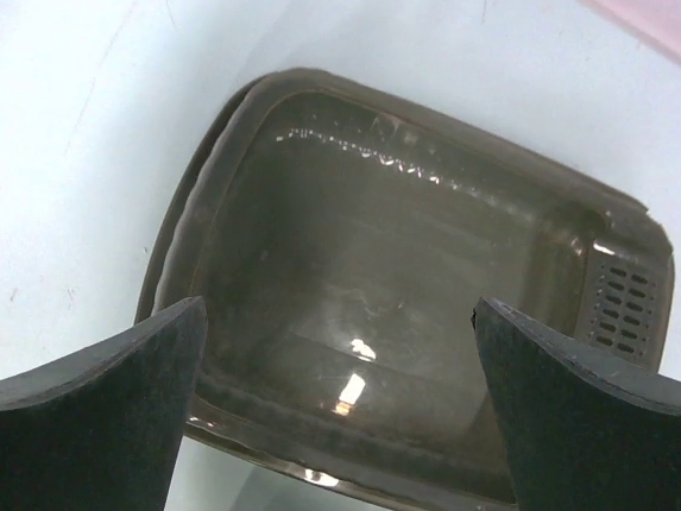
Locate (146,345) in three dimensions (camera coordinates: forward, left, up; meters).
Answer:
(0.107, 0.045, -0.021)

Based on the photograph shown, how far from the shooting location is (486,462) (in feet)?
1.208

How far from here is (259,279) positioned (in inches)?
14.38

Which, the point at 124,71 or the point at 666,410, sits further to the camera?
the point at 124,71

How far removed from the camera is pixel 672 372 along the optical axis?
1.340 feet

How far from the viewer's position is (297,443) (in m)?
0.306

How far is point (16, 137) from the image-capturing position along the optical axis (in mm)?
351

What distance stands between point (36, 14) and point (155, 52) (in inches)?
3.67

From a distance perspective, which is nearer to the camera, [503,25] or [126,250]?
[126,250]

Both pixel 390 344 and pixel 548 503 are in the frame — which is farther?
pixel 390 344

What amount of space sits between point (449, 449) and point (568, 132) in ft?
0.969

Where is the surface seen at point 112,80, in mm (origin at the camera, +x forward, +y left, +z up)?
(364, 180, 138)

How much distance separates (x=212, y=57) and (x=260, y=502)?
1.158 ft

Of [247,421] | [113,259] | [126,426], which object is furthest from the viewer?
[113,259]

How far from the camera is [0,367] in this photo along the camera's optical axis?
1.106ft

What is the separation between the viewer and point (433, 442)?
1.230 feet

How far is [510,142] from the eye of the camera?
404 mm

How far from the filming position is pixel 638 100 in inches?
16.86

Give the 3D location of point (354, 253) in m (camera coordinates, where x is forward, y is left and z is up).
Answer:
(0.374, -0.011, 0.001)

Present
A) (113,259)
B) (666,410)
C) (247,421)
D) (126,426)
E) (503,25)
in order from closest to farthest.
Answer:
(666,410) → (126,426) → (247,421) → (113,259) → (503,25)

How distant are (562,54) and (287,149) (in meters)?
0.271

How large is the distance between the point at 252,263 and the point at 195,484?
0.172 meters

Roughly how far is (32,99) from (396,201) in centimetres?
29.4
